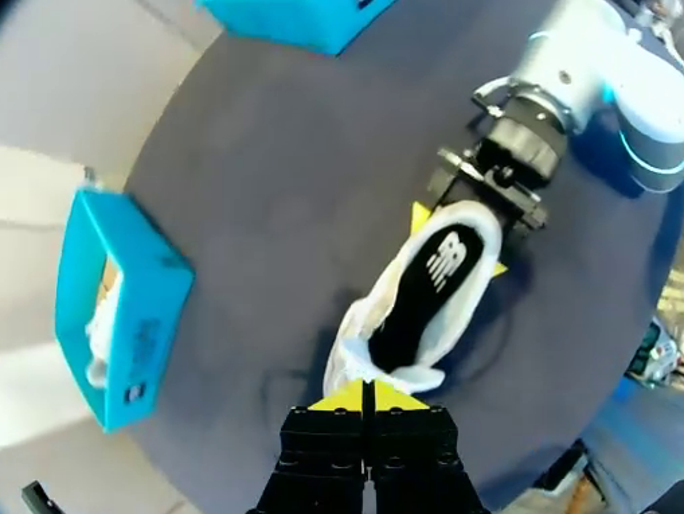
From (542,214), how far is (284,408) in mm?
415

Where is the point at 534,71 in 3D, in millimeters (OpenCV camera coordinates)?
(171, -177, 177)

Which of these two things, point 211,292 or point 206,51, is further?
point 206,51

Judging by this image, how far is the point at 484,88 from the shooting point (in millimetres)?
234

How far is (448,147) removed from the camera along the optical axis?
325 millimetres

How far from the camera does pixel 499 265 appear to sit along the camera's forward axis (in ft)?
0.847

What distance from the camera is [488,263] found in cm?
22.5

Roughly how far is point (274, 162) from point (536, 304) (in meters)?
0.402

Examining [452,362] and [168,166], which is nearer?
[452,362]

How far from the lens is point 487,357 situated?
0.994 ft

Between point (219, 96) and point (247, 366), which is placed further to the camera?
point (219, 96)

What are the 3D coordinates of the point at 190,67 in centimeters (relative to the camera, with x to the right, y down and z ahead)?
(-35.1, -42.2, 46.5)

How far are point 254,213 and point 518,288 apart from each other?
0.366m

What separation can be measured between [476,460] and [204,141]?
665 millimetres

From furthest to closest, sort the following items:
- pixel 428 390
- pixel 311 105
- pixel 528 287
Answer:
pixel 311 105 → pixel 428 390 → pixel 528 287

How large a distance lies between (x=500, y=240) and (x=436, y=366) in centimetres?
18.7

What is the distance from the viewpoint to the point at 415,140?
33.6 centimetres

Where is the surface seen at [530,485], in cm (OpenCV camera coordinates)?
(28.8, 36.2, 26.3)

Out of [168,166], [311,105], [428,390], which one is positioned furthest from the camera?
[168,166]

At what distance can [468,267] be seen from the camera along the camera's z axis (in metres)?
0.273

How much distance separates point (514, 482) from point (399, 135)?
54.4cm

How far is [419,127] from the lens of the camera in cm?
33.5

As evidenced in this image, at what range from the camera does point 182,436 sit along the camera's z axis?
0.436 meters
